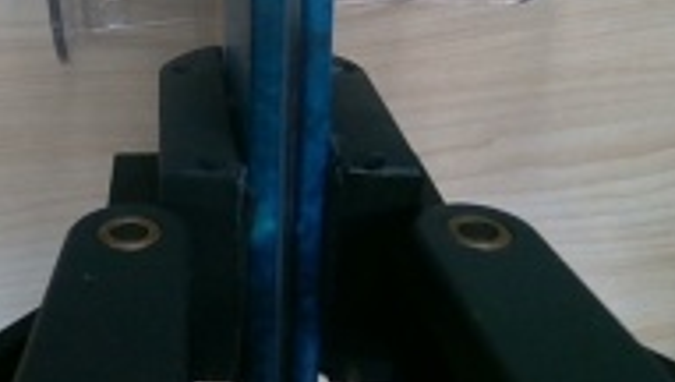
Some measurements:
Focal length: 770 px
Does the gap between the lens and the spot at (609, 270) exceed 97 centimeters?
no
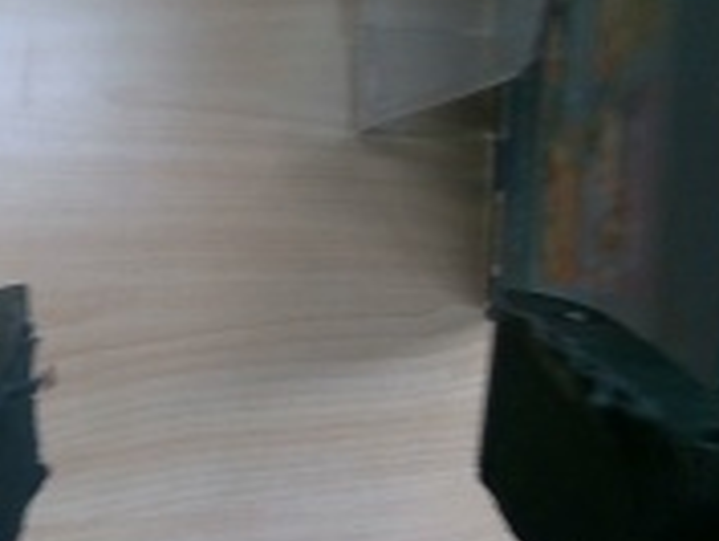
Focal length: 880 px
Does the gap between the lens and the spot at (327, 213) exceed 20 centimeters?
yes
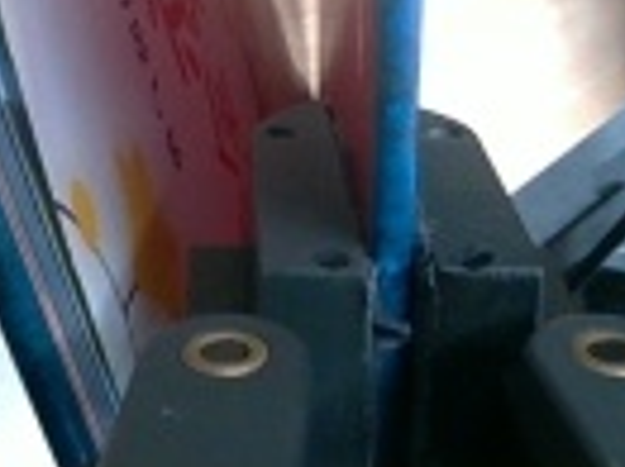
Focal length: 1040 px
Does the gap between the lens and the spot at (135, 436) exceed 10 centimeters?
no
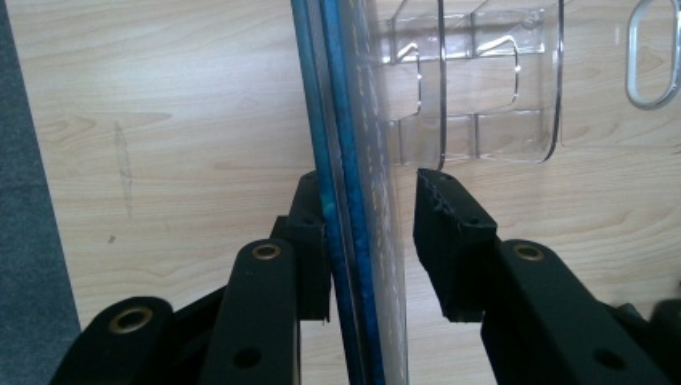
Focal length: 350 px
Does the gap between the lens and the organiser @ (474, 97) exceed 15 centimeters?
yes
